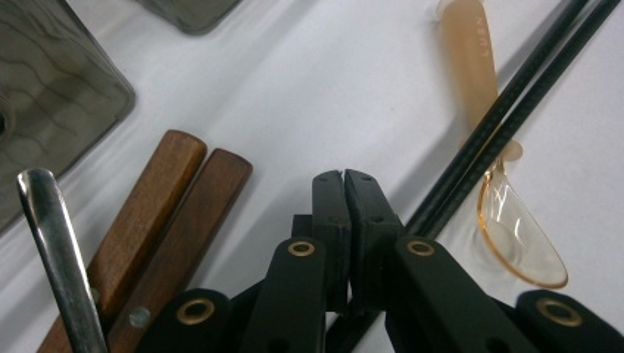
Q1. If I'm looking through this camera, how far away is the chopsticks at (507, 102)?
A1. About 13 cm.

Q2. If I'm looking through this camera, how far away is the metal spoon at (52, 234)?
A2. About 10 cm.

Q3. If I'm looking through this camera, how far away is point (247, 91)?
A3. About 14 cm.

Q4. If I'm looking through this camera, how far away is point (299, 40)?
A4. About 15 cm.

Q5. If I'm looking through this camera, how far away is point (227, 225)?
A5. About 12 cm.

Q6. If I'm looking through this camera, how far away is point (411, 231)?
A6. About 10 cm.

